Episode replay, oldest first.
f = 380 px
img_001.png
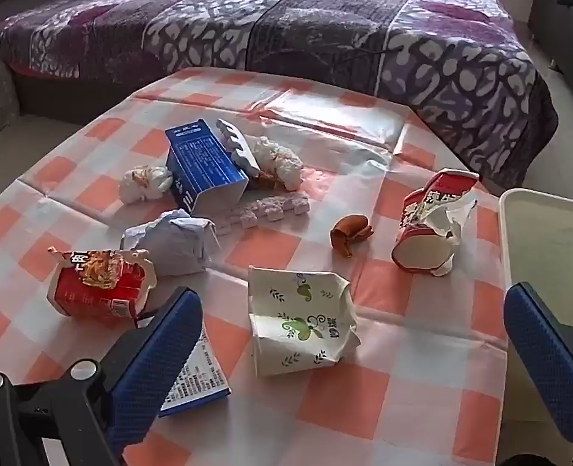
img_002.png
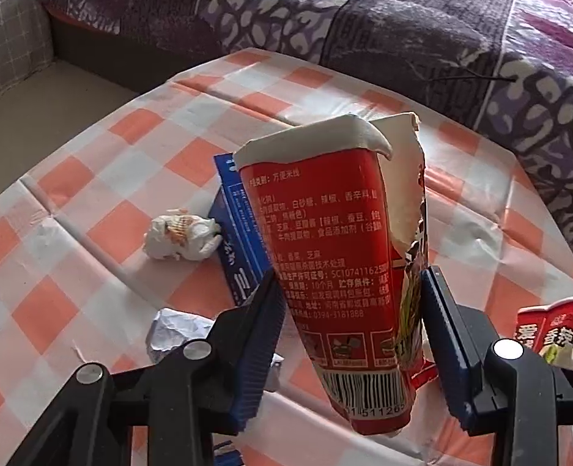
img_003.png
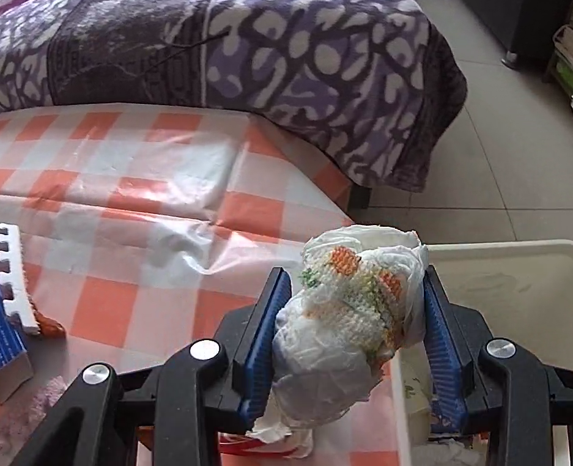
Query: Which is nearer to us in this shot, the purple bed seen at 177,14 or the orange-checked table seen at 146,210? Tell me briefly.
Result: Going with the orange-checked table.
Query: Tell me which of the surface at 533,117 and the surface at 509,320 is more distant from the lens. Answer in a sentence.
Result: The surface at 533,117 is the more distant one.
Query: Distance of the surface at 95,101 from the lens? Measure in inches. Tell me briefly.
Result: 18.4 inches.
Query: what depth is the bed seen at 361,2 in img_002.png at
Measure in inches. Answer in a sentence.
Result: I'd estimate 20.4 inches.
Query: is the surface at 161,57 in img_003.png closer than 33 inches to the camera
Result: Yes.
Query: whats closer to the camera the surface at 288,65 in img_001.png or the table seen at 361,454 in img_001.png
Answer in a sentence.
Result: The closer one is the table seen at 361,454 in img_001.png.
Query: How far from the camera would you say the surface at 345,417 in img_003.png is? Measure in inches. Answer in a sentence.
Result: It's about 9.1 inches away.
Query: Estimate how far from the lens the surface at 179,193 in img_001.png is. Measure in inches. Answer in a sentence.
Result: It's about 15.9 inches away.
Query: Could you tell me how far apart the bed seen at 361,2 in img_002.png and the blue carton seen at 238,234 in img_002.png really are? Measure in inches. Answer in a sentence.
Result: I'd say 18.2 inches.
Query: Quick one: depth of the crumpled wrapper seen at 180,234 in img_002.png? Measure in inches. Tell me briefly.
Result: Estimated at 11.8 inches.
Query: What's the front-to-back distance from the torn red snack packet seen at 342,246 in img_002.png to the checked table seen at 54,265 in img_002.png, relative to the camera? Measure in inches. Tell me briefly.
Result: Something like 8.3 inches.
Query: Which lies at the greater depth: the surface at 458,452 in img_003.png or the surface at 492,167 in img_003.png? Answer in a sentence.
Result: It would be the surface at 492,167 in img_003.png.
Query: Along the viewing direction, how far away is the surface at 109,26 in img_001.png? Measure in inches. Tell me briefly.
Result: 30.9 inches.
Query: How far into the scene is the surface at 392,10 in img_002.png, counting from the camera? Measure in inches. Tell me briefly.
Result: Roughly 19.9 inches.
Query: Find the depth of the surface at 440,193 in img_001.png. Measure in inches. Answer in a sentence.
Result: It's roughly 12.8 inches from the lens.
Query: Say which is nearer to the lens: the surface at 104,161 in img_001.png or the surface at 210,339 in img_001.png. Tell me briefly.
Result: The surface at 210,339 in img_001.png.
